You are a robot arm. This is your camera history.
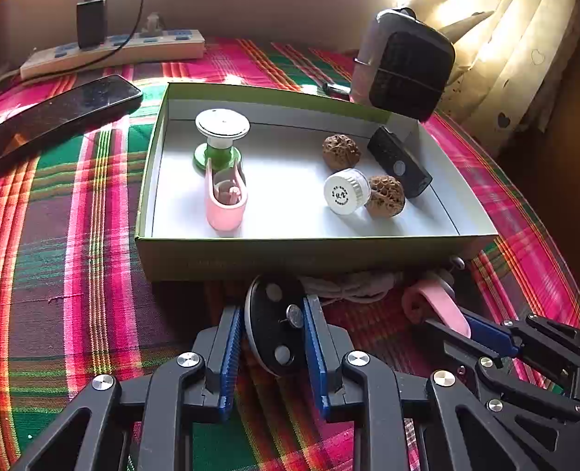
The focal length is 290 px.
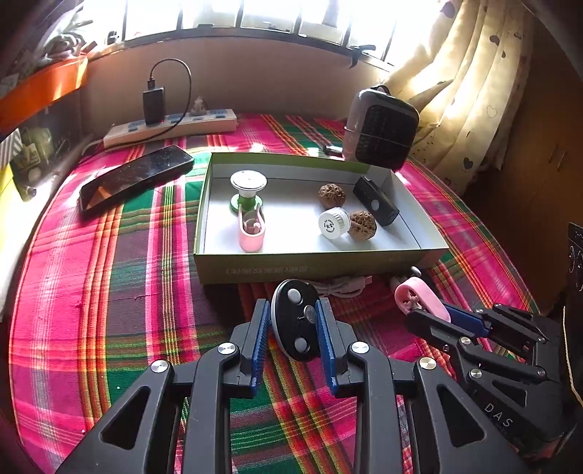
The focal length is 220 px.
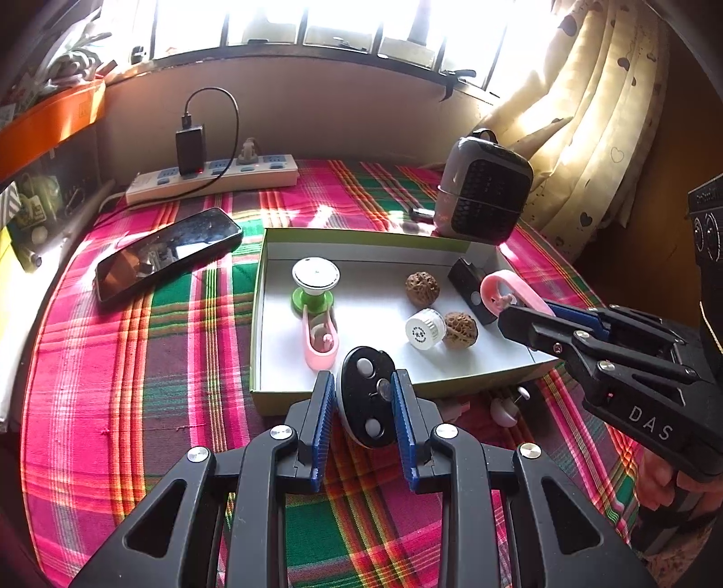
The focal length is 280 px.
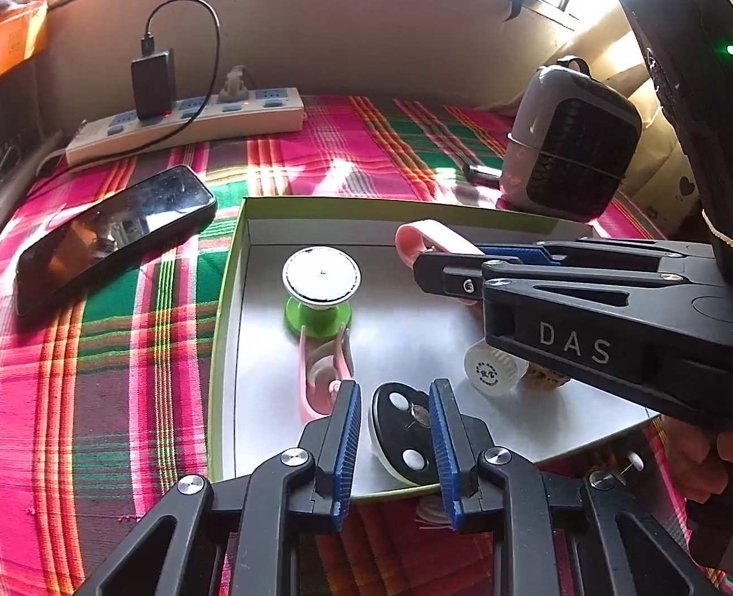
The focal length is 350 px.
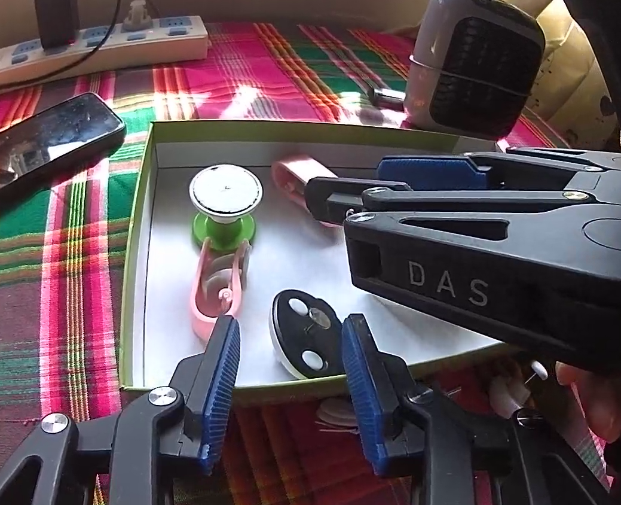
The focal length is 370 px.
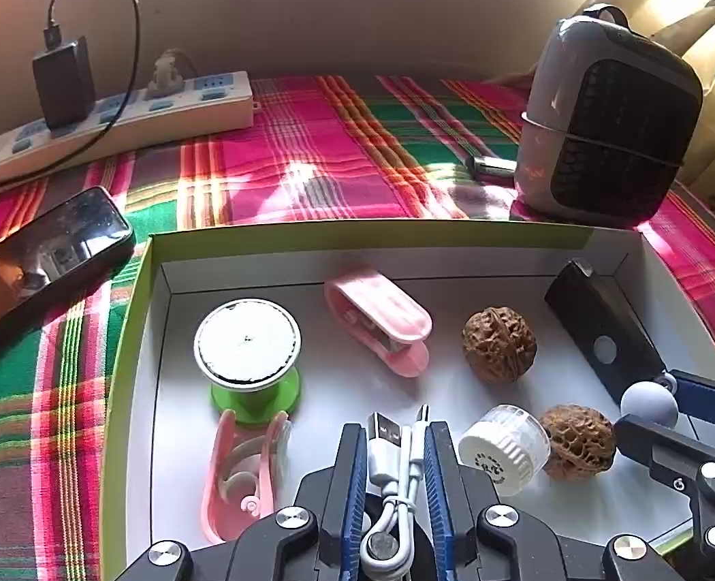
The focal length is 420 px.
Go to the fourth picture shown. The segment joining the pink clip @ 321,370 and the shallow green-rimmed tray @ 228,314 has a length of 4.6 centimeters.
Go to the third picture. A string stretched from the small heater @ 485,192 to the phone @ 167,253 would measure 34.3 centimeters.
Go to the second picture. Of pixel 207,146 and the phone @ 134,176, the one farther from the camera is pixel 207,146.
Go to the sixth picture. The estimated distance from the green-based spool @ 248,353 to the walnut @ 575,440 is 10.9 centimeters.
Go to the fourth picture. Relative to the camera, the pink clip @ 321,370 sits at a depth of 14.2 centimeters.
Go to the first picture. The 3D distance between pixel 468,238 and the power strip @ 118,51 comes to 40.5 centimeters.
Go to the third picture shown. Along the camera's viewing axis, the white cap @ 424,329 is 19.5 centimeters out.
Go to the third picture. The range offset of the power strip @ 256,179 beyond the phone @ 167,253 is 11.7 centimeters.
